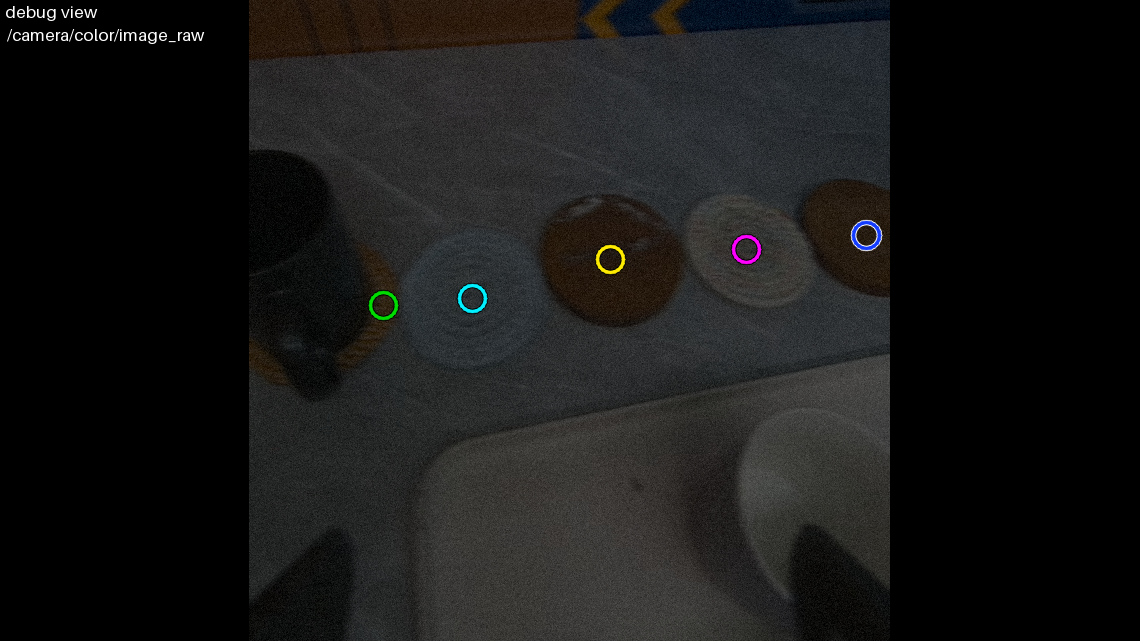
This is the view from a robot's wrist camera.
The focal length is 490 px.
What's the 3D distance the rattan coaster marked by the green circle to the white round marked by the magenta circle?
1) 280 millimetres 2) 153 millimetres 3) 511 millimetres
1) 280 millimetres
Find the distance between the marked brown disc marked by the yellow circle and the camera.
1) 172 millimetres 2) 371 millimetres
2) 371 millimetres
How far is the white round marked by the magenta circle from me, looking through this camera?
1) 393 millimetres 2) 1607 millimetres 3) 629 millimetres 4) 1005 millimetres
1) 393 millimetres
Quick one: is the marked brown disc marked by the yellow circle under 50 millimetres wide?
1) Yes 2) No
2) No
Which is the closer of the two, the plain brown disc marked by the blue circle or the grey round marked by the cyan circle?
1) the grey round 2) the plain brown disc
1) the grey round
